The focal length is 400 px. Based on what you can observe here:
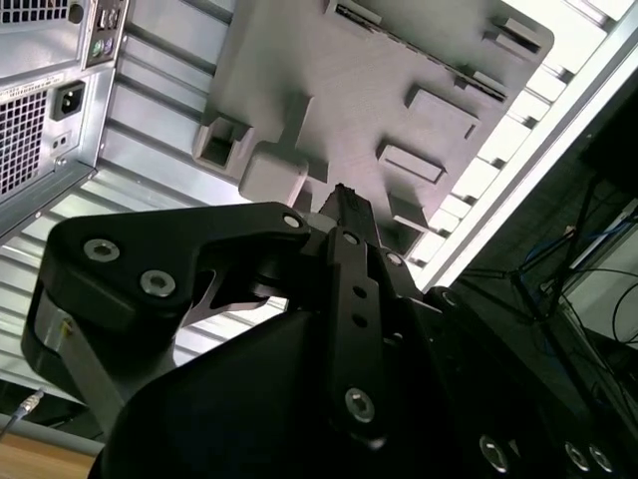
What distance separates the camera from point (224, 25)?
290 mm

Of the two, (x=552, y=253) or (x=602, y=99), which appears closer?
(x=602, y=99)

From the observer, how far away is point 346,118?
0.316 m

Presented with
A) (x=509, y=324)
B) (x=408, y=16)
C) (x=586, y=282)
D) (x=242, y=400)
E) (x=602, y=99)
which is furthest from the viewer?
(x=509, y=324)

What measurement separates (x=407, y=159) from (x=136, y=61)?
8.98 inches

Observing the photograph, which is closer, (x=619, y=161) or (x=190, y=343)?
(x=190, y=343)

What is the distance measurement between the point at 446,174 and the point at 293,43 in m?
0.158

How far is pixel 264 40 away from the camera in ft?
0.949

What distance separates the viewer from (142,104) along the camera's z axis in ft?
1.060

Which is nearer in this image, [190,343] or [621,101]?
[190,343]

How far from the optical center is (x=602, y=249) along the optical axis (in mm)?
1168

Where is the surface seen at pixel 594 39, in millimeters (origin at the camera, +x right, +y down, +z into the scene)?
(202, -144, 285)

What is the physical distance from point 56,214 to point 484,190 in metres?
0.409

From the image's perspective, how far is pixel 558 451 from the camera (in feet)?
0.242

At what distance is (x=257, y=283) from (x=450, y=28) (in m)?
0.256

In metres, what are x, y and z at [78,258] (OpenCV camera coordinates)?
(-0.044, 0.004, 0.071)

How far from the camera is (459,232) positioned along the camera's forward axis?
14.75 inches

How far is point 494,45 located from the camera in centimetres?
28.4

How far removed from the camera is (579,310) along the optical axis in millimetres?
1314

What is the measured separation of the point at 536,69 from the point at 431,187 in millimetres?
115

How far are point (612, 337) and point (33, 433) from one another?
175.3cm

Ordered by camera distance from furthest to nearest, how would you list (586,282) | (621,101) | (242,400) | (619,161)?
(586,282) → (619,161) → (621,101) → (242,400)

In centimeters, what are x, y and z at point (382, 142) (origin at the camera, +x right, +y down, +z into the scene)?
(5.3, -7.8, 32.4)
